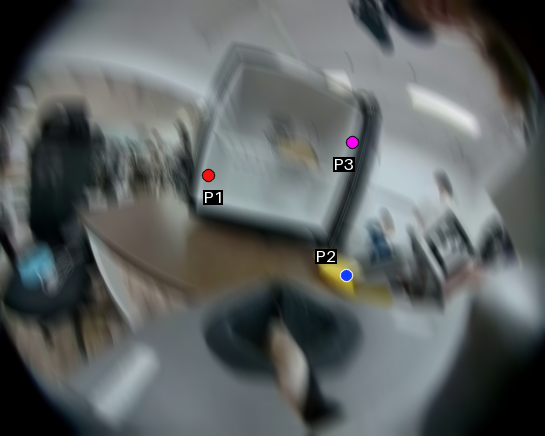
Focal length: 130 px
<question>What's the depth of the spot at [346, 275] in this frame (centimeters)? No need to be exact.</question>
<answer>21 centimetres</answer>
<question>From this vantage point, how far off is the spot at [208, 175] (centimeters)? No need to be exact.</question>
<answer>32 centimetres</answer>
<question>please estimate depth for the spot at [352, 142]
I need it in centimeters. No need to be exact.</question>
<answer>31 centimetres</answer>
